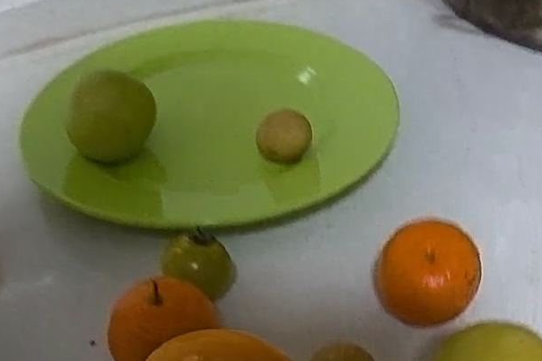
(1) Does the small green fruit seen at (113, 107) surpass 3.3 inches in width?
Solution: No.
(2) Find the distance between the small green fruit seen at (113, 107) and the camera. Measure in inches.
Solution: 10.6 inches.
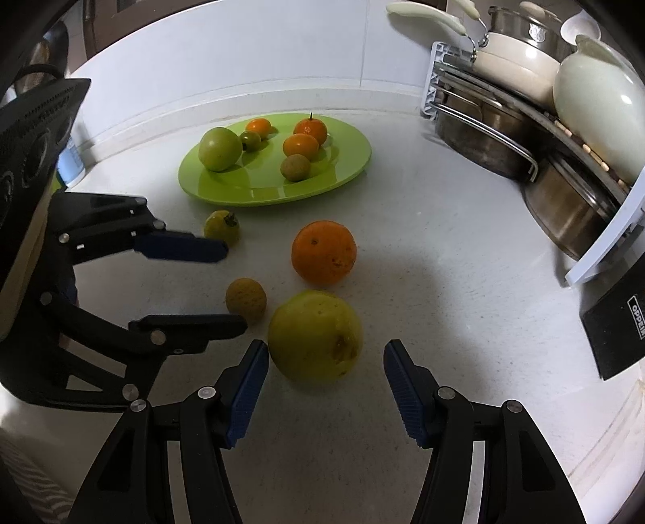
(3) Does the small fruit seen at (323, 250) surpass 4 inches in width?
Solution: No.
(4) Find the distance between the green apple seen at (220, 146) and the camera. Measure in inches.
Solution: 8.3 inches.
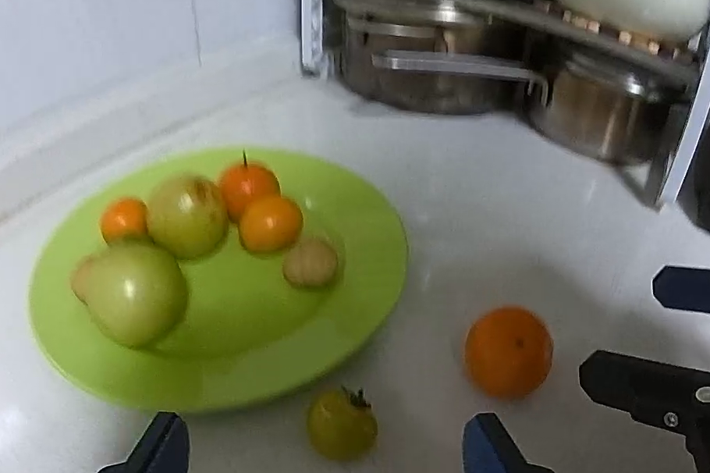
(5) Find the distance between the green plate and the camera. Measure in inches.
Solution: 9.2 inches.
